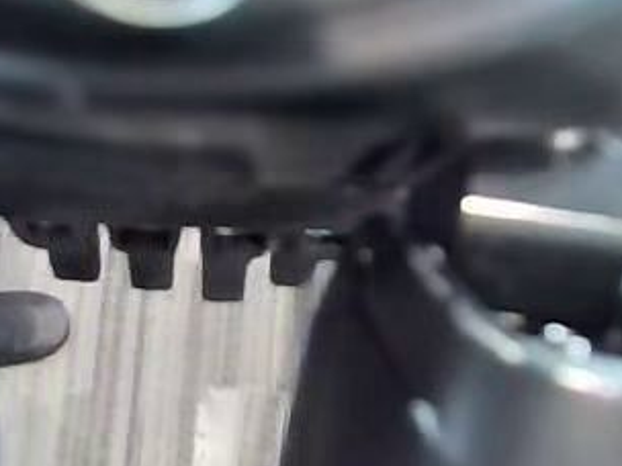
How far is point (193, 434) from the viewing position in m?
0.58

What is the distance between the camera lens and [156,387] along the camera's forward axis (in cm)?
56.8

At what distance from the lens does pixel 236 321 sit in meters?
0.60

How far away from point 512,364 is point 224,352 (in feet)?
1.86

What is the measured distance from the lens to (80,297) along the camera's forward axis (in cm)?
54.6

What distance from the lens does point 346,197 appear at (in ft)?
0.21

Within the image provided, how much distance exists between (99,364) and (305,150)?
548 millimetres

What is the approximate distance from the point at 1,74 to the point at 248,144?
2.2 centimetres

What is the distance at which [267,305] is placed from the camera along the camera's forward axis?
0.61 metres

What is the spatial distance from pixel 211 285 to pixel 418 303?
8.1 centimetres

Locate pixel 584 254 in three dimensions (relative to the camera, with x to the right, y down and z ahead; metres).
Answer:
(0.022, 0.002, 0.054)

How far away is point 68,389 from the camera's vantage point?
538mm

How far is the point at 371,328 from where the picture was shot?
2.16 inches

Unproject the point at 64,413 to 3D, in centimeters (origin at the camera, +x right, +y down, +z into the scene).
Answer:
(-23.3, 17.1, 53.5)

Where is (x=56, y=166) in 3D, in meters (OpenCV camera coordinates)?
(-0.026, -0.007, 0.061)

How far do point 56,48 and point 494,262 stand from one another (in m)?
0.04

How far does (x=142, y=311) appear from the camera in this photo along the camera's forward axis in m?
0.57

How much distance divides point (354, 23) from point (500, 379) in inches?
1.13
